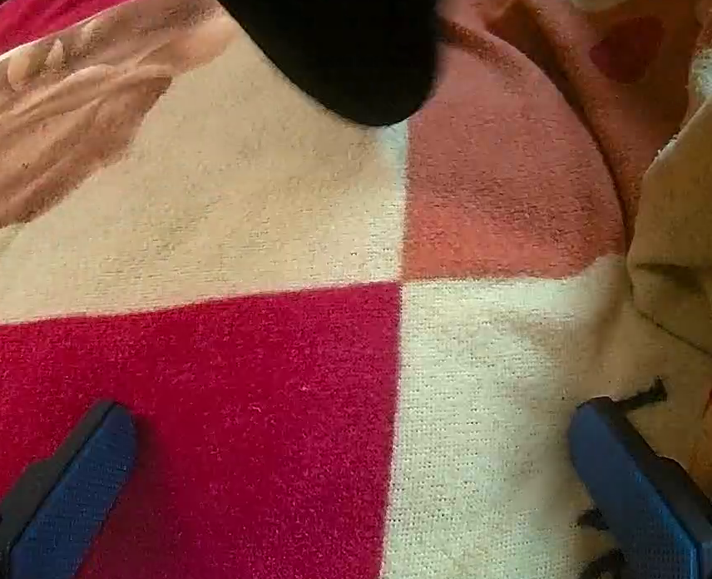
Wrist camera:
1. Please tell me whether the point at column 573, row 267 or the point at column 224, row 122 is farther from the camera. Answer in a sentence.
The farther one is the point at column 224, row 122.
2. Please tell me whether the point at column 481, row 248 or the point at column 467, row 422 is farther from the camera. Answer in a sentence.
The farther one is the point at column 481, row 248.
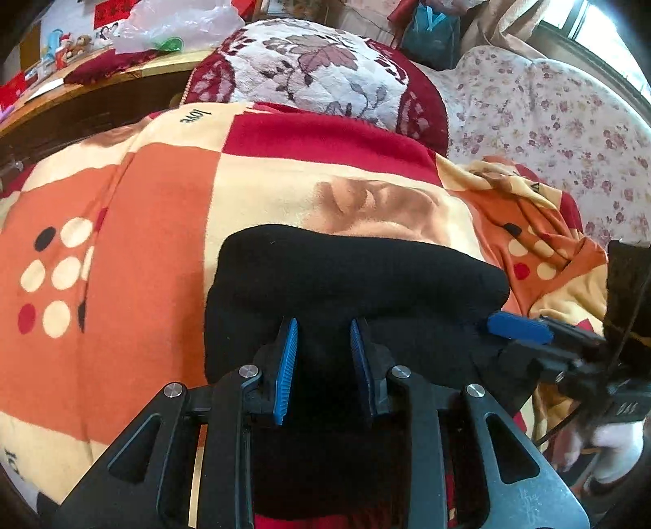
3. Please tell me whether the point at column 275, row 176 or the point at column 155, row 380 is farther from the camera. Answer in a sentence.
The farther one is the point at column 275, row 176.
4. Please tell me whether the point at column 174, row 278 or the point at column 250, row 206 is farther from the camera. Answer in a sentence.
The farther one is the point at column 250, row 206.
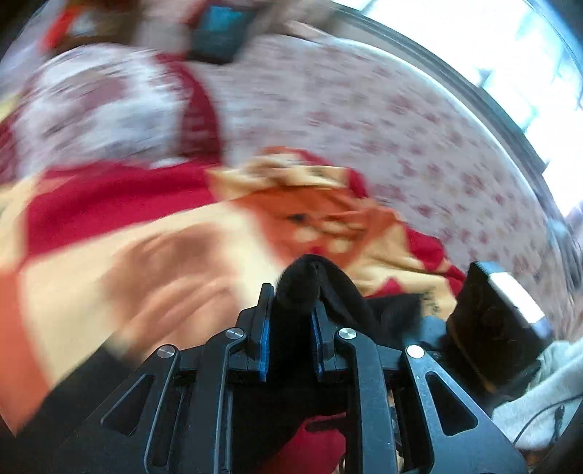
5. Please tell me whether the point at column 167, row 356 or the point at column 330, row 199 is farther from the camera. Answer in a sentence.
The farther one is the point at column 330, row 199.
